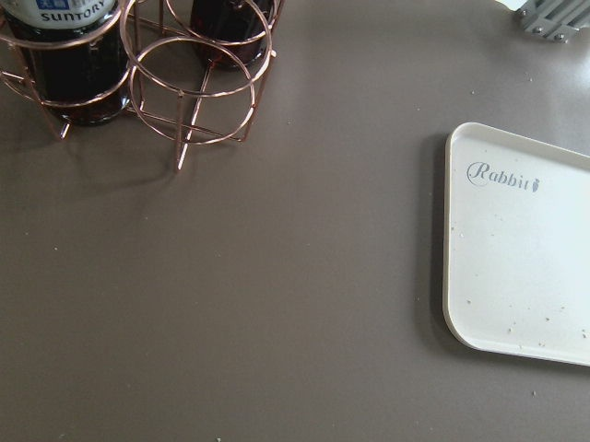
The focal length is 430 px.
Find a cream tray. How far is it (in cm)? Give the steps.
Position in the image: (525, 267)
Endpoints: (516, 134), (516, 354)
Apparent size = 354 − 134 = 220 px
Actual size ≈ 22.0 cm
Depth = focal length × actual size / apparent size = 430 × 22.0 / 220 = 43.0 cm
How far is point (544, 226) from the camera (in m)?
0.429
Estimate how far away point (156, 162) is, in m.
0.340
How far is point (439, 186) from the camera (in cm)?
40.9
